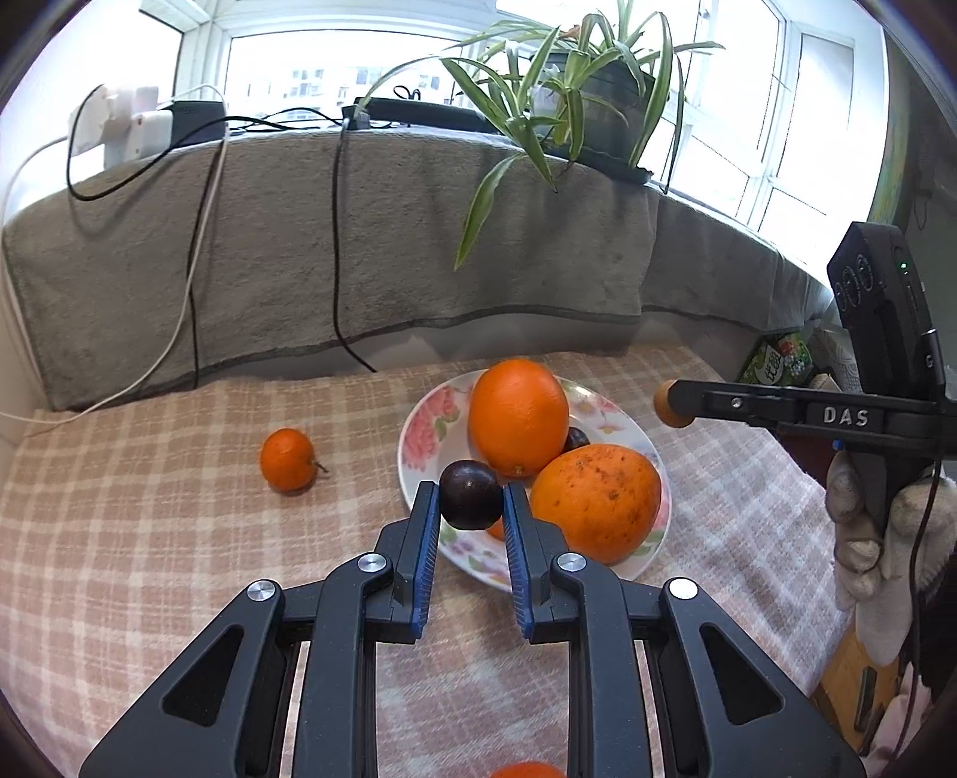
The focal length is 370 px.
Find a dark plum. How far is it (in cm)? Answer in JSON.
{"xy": [471, 494], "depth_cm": 11.3}
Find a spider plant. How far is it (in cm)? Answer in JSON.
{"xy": [573, 90], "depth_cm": 14.4}
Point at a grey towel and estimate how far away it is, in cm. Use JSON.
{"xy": [359, 251], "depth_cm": 25.6}
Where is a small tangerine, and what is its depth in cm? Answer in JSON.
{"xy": [288, 460], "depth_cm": 19.1}
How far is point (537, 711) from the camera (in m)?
0.130
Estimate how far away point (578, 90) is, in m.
0.145
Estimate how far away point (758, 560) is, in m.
0.205
